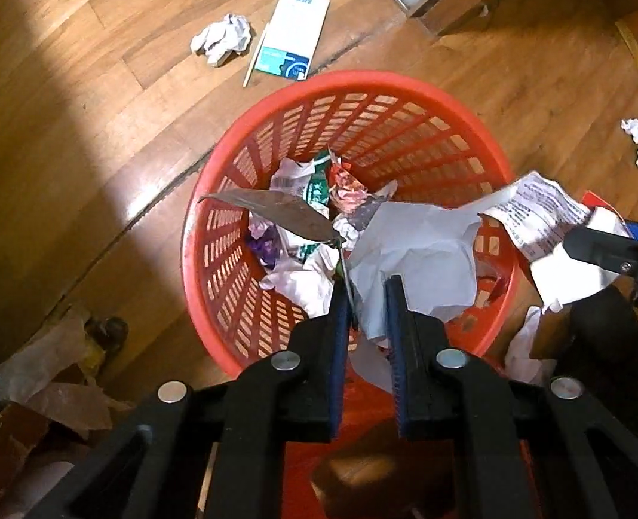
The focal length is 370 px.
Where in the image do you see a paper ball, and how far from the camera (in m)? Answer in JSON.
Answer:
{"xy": [220, 39], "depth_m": 0.407}

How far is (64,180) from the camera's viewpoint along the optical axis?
42.3 cm

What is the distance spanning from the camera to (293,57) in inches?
18.06

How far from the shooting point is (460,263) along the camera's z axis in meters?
0.146

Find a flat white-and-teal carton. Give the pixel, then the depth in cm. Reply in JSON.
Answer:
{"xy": [295, 34], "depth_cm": 45.3}

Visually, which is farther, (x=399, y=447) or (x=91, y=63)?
(x=399, y=447)

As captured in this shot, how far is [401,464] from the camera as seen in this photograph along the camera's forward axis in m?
0.603

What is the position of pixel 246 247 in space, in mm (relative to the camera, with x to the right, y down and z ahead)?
(-92, -13, 464)

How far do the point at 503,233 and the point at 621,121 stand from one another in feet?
2.287

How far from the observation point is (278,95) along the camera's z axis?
0.227 meters

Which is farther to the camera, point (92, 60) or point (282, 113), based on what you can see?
point (92, 60)

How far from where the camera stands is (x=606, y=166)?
0.611 m

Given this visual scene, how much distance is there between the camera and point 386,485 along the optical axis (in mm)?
607

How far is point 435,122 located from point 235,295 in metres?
0.239

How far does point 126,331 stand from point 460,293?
479 mm

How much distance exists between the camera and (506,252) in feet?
0.964

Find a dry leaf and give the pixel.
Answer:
(284, 210)

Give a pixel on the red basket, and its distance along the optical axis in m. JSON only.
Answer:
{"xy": [427, 100], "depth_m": 0.258}

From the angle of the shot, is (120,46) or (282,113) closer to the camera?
(282,113)

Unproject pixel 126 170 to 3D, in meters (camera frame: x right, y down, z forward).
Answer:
(-0.265, -0.109, 0.442)

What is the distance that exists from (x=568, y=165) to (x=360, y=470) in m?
0.702
